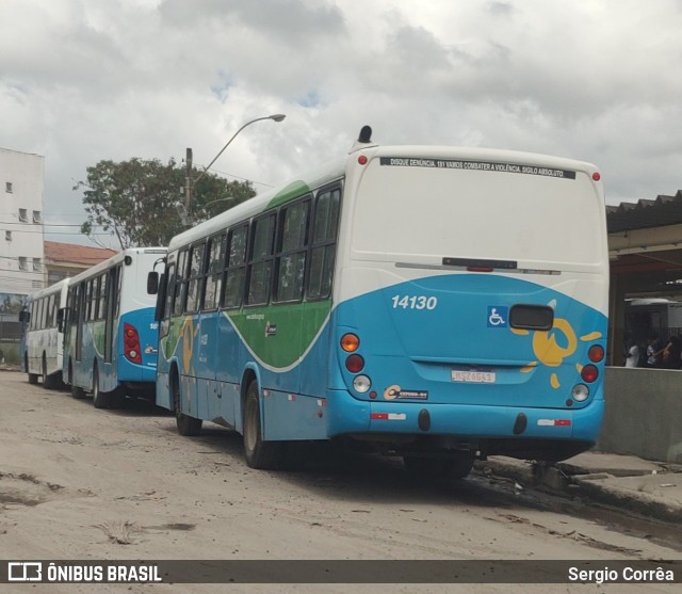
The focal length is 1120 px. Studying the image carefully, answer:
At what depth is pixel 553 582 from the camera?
6.79 meters

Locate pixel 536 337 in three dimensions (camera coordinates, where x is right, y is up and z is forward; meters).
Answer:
(1.74, -0.36, 9.94)

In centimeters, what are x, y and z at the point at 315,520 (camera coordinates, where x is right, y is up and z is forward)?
(-20, -176, 878)

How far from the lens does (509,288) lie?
9922mm

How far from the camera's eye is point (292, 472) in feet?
39.7

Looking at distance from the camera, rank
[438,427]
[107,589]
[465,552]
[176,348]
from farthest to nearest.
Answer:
1. [176,348]
2. [438,427]
3. [465,552]
4. [107,589]

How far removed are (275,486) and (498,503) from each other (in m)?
2.15

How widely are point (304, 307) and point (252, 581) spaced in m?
4.39

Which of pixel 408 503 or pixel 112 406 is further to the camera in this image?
pixel 112 406

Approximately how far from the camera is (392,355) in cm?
969

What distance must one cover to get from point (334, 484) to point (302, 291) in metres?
2.03

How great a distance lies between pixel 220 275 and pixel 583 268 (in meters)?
5.59

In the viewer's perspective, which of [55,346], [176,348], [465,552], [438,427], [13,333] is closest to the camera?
[465,552]

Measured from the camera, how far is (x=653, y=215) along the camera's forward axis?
18.4 m

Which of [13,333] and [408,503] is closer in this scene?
[408,503]

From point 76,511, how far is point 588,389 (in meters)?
4.59

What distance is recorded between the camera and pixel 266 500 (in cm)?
982

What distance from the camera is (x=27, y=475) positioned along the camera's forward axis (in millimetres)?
11055

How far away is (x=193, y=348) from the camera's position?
15.4 m

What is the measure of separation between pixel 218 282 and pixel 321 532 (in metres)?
6.48

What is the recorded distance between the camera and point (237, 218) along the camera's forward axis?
13633 mm

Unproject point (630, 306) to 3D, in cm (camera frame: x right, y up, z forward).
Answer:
(980, -32, 3778)

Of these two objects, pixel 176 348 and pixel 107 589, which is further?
pixel 176 348
